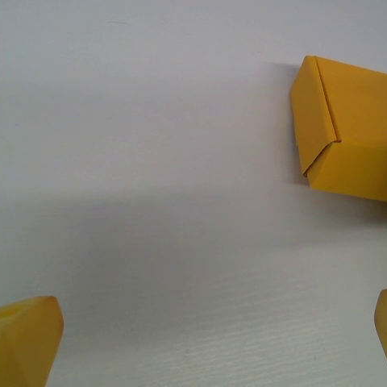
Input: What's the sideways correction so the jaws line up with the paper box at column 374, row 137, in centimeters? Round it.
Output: 10 cm to the right, more or less.
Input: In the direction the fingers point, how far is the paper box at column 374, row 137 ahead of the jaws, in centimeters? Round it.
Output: About 13 cm.
